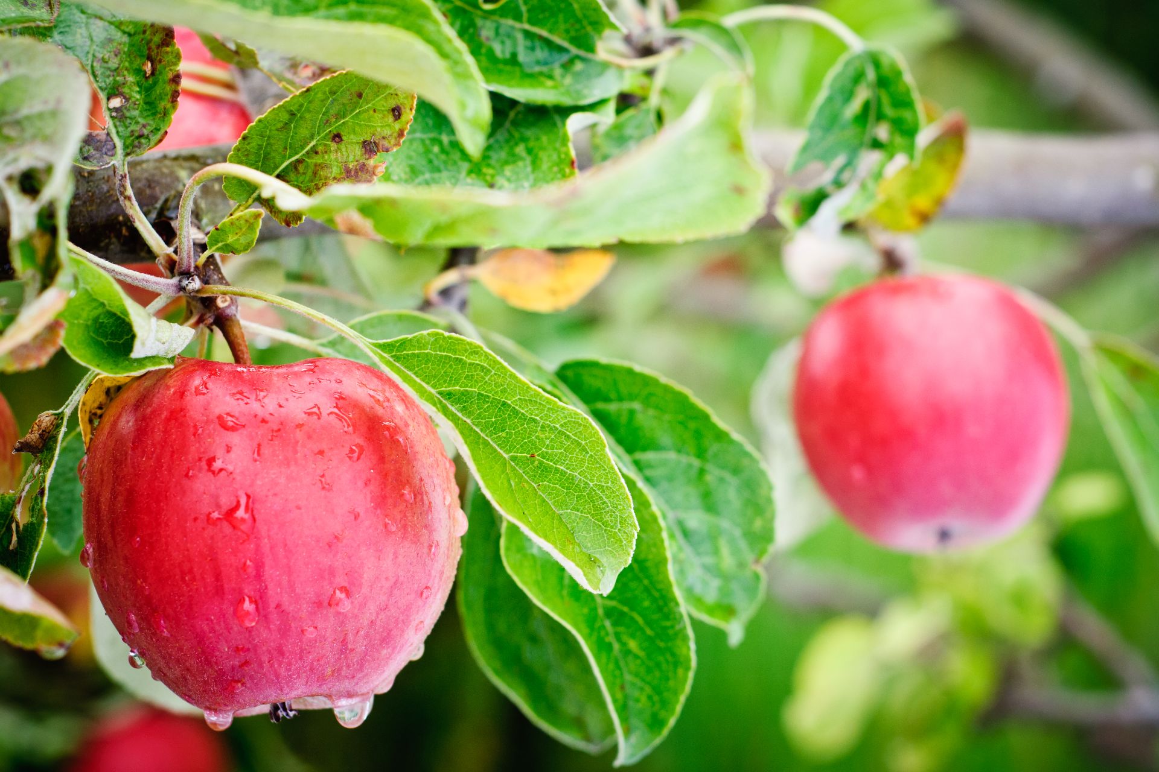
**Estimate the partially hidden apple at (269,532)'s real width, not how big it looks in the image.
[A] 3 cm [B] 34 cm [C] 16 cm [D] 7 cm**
D

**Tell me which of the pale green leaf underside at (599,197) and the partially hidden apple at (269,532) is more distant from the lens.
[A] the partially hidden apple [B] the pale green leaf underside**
A

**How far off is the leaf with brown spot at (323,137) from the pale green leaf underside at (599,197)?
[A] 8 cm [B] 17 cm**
A

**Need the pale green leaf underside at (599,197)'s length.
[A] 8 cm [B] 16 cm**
A

